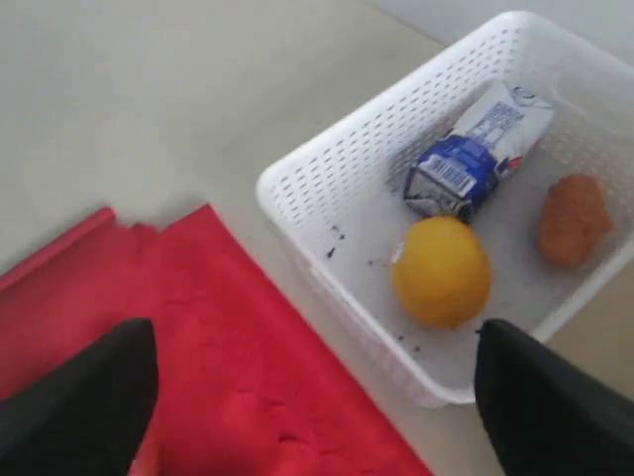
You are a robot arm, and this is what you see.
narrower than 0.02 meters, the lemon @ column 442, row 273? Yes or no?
no
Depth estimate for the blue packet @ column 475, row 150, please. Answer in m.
0.293
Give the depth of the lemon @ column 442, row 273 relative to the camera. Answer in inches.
10.2
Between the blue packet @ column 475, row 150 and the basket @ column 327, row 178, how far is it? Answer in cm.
9.1
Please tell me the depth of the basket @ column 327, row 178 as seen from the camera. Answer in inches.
11.3
